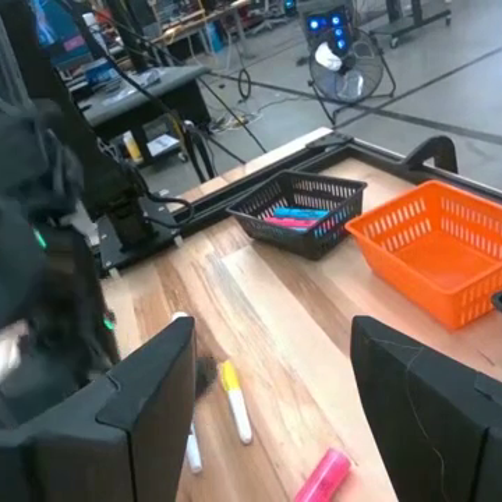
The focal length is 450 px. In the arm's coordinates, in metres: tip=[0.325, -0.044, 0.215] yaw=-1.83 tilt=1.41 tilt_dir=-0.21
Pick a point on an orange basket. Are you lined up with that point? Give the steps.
Orange basket: at (452, 250)
Where the gripper would land if it went straight down: below the image
Offset right in the image ≈ 0.157 m
Offset up in the image ≈ 0.306 m
Image right, in the arm's axes = (cos(yaw), sin(yaw)) = (cos(-1.83), sin(-1.83)) = (-0.256, -0.967)
Image up, in the arm's axes = (-sin(yaw), cos(yaw)) = (0.967, -0.256)
Move = offset right * image right + offset up * image up = 0.157 * (-0.256, -0.967) + 0.306 * (0.967, -0.256) = (0.256, -0.230) m
Goal = tip + move = (0.325, -0.044) + (0.256, -0.230) = (0.581, -0.274) m
Distance to move = sqrt(0.256^2 + (-0.230)^2) = 0.344 m
Lined up (within 0.02 m)? 0.344 >= 0.02, so no
